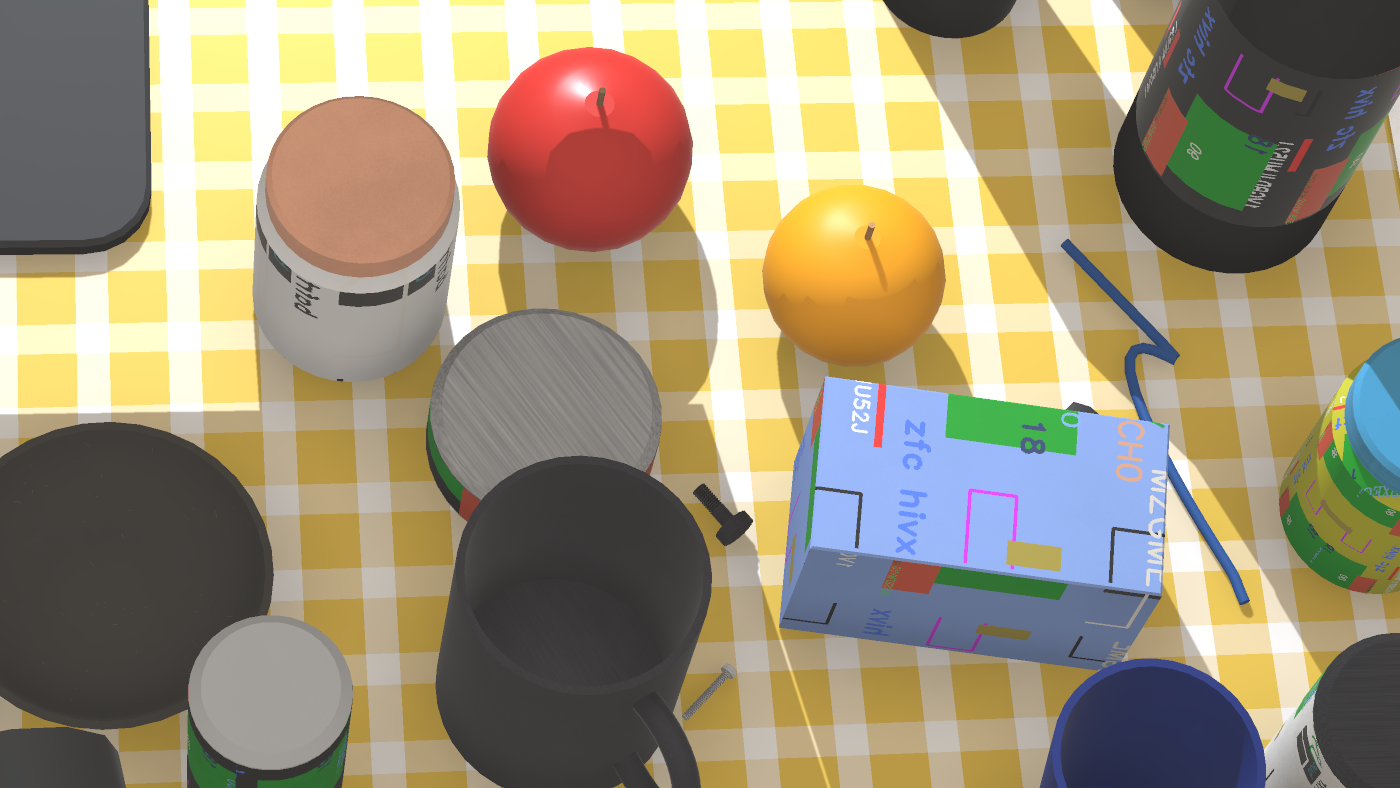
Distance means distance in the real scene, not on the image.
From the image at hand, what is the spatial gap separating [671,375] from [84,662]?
246 mm

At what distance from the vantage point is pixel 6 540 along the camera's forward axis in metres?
1.388

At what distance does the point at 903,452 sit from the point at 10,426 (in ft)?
1.077

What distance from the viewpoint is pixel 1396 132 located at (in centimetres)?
234.5

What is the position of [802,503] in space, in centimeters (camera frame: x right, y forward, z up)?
(3.7, 139.7, -4.0)

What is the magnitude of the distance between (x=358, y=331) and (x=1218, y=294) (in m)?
0.342

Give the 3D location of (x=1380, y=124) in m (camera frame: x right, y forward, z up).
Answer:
(0.252, 1.431, 0.100)

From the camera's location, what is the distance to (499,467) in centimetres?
139.5

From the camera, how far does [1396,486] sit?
1375 millimetres

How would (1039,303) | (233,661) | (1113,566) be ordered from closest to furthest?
(233,661)
(1113,566)
(1039,303)

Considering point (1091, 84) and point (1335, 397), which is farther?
point (1091, 84)

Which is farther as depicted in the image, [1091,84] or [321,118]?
[1091,84]

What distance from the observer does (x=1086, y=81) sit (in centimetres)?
153.5

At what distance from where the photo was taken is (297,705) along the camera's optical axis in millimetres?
1244

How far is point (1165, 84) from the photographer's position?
1.442 metres

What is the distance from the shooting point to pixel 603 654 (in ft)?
4.605

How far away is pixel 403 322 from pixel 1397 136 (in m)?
1.090
